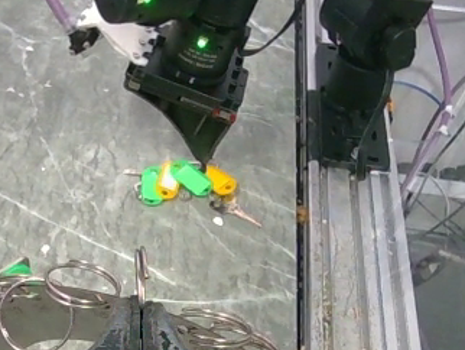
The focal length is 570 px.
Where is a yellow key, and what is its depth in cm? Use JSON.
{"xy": [223, 182], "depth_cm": 54.7}
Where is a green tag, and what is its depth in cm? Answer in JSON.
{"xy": [187, 175], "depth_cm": 55.0}
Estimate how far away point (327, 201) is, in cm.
54.6
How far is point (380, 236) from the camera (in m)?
0.520
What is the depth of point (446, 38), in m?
0.801
